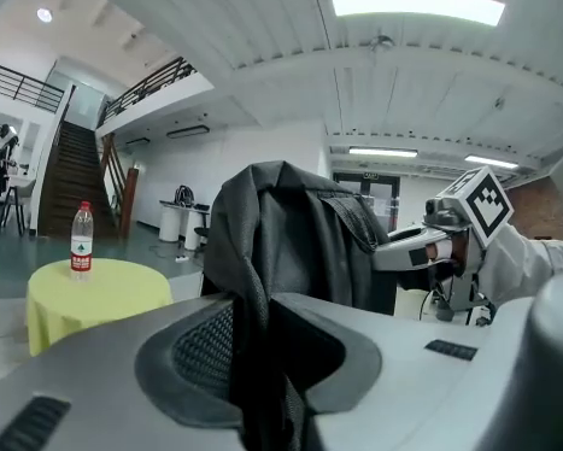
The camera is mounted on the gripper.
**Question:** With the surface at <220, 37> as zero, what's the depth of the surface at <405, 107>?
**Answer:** Roughly 0.86 metres farther from the camera.

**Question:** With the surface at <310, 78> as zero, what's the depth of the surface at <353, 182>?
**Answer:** Roughly 3.23 metres farther from the camera.

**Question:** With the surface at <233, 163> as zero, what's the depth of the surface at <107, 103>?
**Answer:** Roughly 0.55 metres farther from the camera.

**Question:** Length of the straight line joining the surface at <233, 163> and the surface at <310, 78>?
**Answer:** 2.04 metres

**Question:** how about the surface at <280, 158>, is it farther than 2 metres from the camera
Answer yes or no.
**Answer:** yes

